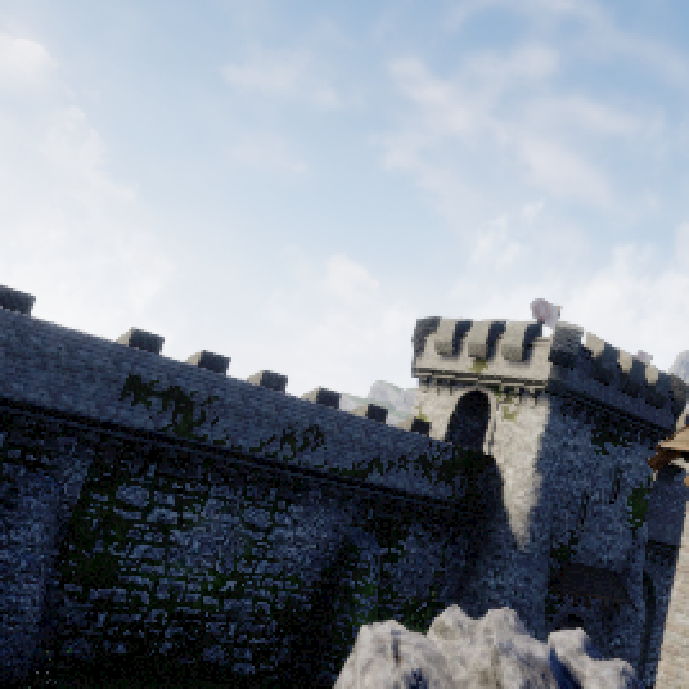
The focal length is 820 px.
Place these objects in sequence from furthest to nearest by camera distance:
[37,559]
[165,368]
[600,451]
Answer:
[600,451]
[165,368]
[37,559]

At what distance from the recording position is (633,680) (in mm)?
13395

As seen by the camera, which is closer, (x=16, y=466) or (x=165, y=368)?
(x=16, y=466)

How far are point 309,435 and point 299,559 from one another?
4981 mm

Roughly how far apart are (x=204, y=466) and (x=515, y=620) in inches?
767

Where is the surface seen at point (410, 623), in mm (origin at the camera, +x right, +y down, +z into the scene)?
(3289, 12382, 37815)

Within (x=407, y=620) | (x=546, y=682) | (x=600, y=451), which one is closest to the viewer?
(x=546, y=682)

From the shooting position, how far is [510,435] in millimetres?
39705

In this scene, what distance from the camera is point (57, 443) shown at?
29.0 m

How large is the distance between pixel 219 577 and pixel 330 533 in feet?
16.0

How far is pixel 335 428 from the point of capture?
3448cm

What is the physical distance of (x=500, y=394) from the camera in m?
41.0

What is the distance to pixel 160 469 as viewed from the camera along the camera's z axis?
3082 cm

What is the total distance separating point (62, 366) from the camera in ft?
93.2

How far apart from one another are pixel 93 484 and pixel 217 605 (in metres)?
6.78

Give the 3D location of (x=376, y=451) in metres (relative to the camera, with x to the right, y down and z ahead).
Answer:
(1.69, 4.49, 35.74)

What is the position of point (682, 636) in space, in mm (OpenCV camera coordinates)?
(6520, 5583, 15235)

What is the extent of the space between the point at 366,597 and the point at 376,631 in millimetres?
22223

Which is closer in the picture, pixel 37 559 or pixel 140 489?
pixel 37 559

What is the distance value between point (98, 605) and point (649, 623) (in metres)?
33.8

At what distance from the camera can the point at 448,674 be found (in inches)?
510

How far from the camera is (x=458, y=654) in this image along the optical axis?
43.9 ft

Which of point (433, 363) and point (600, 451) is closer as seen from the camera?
point (600, 451)
